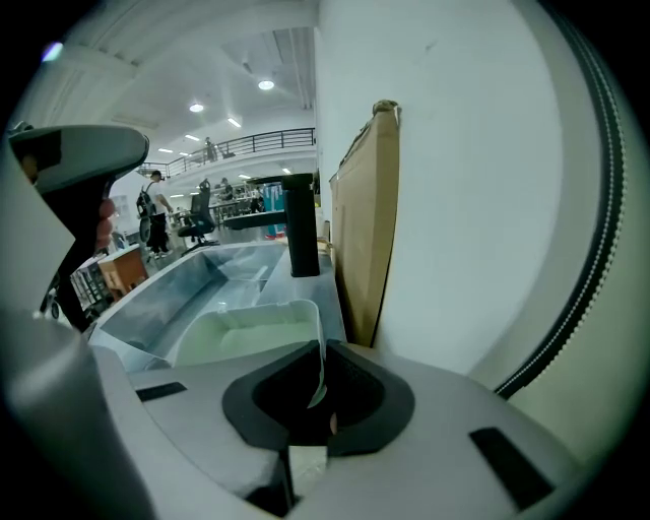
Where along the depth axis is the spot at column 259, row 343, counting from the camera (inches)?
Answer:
6.5 in
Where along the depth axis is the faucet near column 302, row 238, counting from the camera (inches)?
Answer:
10.1 in
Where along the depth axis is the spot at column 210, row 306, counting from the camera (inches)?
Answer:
15.6 in
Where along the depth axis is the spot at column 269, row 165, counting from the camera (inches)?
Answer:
231.4 in
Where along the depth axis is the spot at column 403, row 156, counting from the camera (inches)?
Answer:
3.2 in
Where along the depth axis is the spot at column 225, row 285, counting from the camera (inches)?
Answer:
19.8 in
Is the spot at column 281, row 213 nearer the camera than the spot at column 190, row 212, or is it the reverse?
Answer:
The spot at column 281, row 213
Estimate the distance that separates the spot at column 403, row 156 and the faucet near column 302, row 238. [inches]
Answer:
7.8 in
